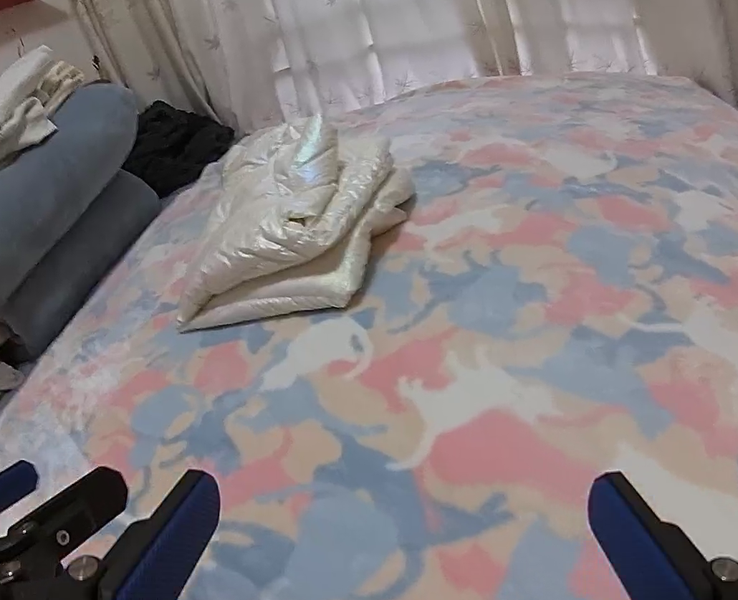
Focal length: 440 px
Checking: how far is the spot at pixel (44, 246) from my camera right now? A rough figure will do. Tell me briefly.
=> The spot at pixel (44, 246) sits about 0.73 m away.
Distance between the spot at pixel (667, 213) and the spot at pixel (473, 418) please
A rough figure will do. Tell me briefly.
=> Best guess: 0.39 m.
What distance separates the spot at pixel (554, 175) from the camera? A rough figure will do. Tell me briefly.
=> Approximately 0.61 m.
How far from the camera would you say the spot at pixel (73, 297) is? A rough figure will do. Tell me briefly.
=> 0.81 m from the camera.
